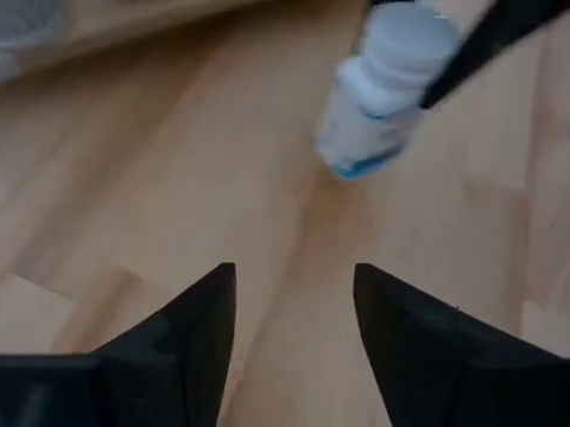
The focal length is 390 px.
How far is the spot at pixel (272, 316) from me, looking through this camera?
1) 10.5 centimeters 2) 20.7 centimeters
2) 20.7 centimeters

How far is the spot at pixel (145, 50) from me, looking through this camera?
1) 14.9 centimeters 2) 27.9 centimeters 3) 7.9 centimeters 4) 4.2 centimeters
2) 27.9 centimeters

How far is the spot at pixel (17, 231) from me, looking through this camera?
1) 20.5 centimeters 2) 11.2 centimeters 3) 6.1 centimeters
1) 20.5 centimeters

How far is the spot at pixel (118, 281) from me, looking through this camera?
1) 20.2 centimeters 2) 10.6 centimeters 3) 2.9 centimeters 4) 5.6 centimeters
1) 20.2 centimeters

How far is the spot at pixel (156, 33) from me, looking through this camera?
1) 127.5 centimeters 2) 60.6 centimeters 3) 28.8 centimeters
3) 28.8 centimeters

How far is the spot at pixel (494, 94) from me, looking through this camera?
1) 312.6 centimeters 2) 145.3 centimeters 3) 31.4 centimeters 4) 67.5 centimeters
3) 31.4 centimeters

